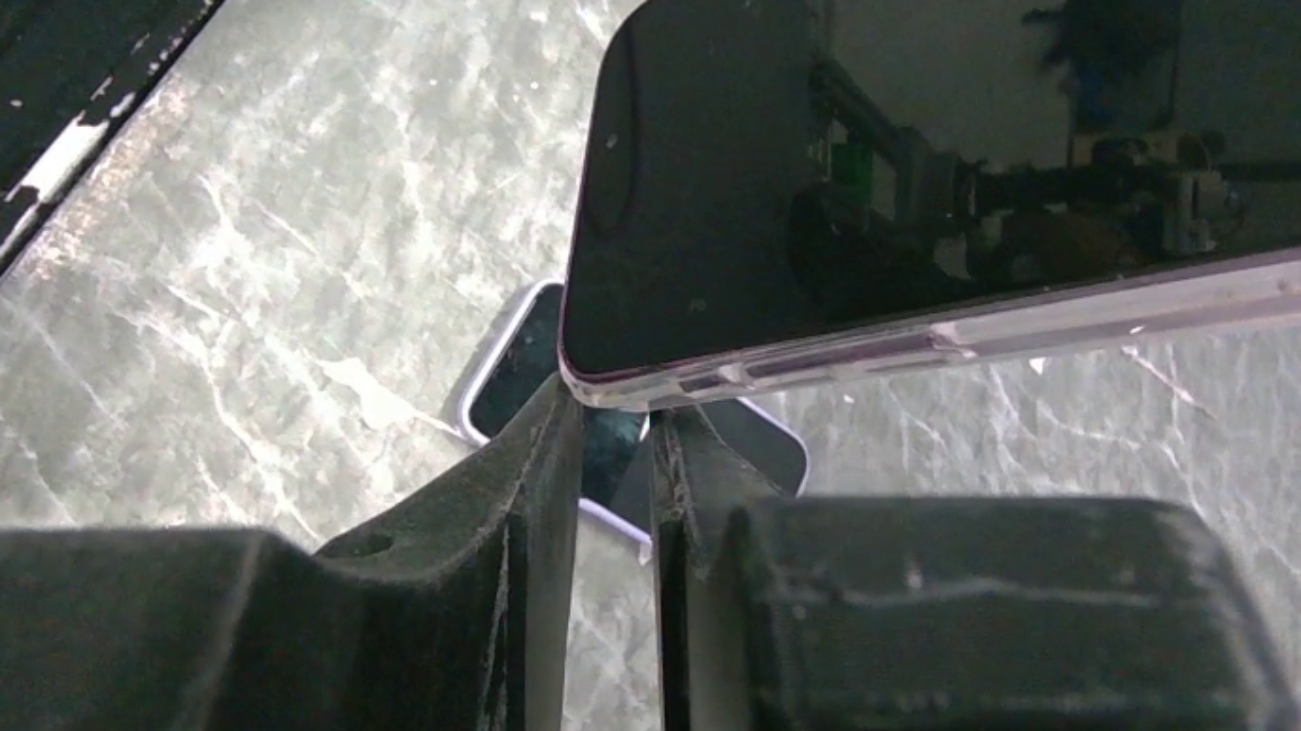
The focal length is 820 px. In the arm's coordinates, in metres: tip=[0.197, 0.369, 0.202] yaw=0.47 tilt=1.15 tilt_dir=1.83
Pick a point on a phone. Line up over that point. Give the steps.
Phone: pixel (522, 356)
Spot straight below the gripper: (619, 397)
Error right in the picture ≈ 0.032 m (measured in the arm's xy plane; from this camera angle, the point appears left of the landing spot)
Error up in the picture ≈ 0.035 m
Picture right, in the arm's axes = (cos(yaw), sin(yaw)) = (cos(0.47), sin(0.47)) = (0.892, 0.453)
Picture up, in the arm's axes = (-sin(yaw), cos(yaw)) = (-0.453, 0.892)
Move = error right * picture right + error up * picture up = 0.032 * (0.892, 0.453) + 0.035 * (-0.453, 0.892) = (0.013, 0.046) m
Goal = tip + move = (0.197, 0.369) + (0.013, 0.046) = (0.210, 0.415) m
Distance to move = sqrt(0.013^2 + 0.046^2) = 0.048 m
Lined up before the move (within 0.02 m)? 0.048 >= 0.02, so no
